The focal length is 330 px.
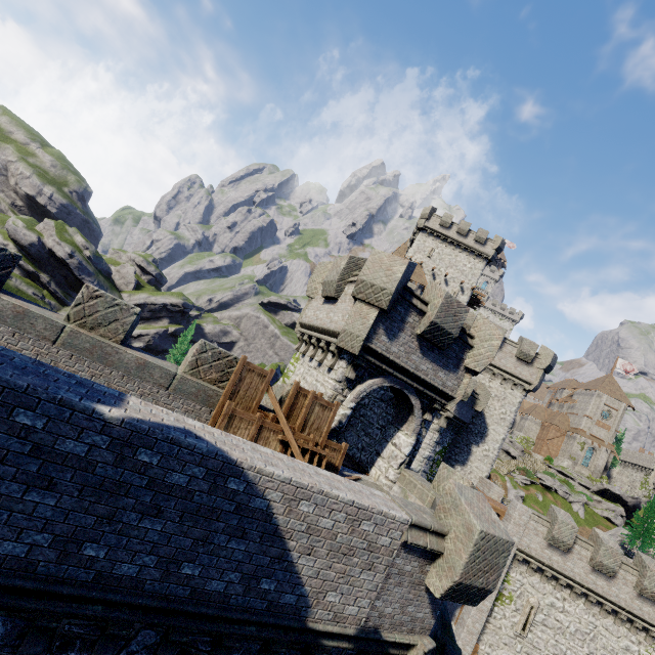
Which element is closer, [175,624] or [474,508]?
[175,624]

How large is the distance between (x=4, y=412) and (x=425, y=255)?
149 feet

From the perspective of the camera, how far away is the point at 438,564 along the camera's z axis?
24.6 ft

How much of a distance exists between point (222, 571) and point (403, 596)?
4312 mm

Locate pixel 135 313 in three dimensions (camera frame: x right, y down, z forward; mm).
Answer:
(-4976, -358, 8492)

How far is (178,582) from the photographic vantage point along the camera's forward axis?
17.5ft

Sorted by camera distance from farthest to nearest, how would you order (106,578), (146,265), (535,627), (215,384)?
(146,265) → (535,627) → (215,384) → (106,578)

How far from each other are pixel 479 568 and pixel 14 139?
3860 inches

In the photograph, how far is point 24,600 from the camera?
4629mm

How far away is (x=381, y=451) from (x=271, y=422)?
239 inches

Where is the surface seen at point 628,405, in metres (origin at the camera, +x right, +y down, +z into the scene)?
(56.14, 14.58, 61.00)

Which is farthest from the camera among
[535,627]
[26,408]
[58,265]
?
[58,265]

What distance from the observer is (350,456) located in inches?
577

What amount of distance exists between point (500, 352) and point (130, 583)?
3134cm

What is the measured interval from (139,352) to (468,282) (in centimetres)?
4288

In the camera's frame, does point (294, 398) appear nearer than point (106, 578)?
No

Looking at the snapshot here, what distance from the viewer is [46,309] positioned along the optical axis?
26.6ft

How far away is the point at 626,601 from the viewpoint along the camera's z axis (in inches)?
832

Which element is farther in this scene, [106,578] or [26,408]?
[106,578]

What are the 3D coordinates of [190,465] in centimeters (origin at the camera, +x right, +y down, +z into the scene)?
(-219, 220, 524)

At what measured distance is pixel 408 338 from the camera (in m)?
11.8

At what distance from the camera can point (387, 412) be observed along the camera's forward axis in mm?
14352

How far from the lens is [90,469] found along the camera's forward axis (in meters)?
4.71
